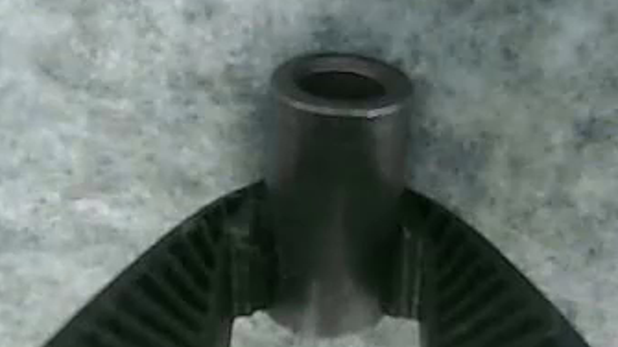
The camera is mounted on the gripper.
A ruler laid along the held sleeve at pixel <340, 124> would read about 0.038 metres.
Side to side, the width of the held sleeve at pixel <340, 124> is about 0.017 metres.
The camera is separated from the held sleeve at pixel <340, 124> by 0.099 metres.
